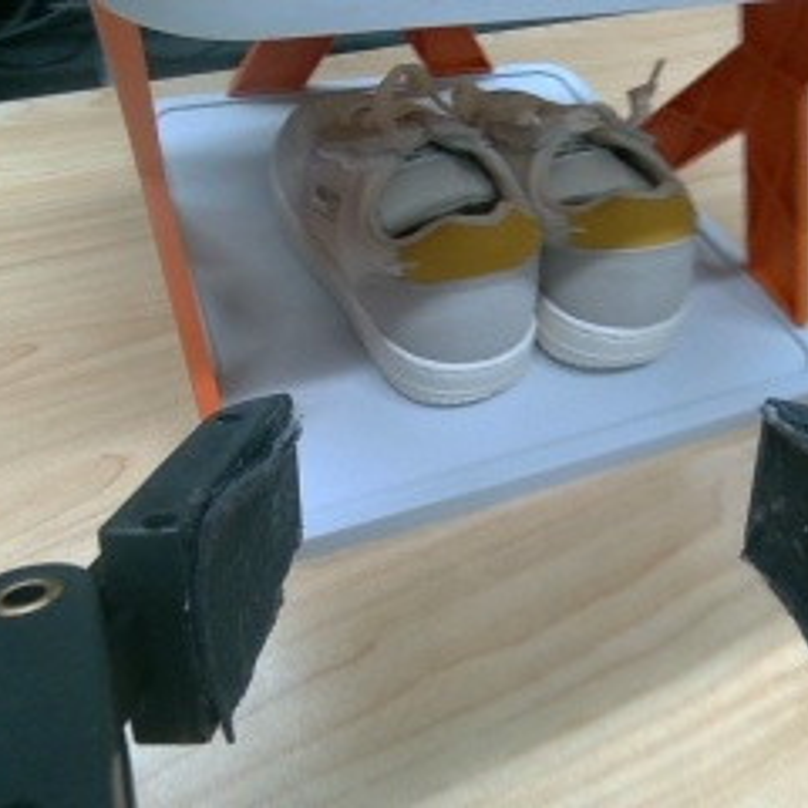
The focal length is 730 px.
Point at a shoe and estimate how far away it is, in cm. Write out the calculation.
Pixel: (412, 227)
Edge pixels: (332, 294), (510, 173)
Size in the image = sqrt((510 - 332)^2 + (294 - 173)^2) = 215 px
Actual size ≈ 7.6 cm
Distance = focal length * actual size / size in the image = 730 * 7.6 / 215 = 25.8 cm
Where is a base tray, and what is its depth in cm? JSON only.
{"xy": [409, 462], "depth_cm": 24.6}
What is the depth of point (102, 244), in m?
0.305
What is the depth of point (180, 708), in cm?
6.8
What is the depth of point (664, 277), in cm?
24.7
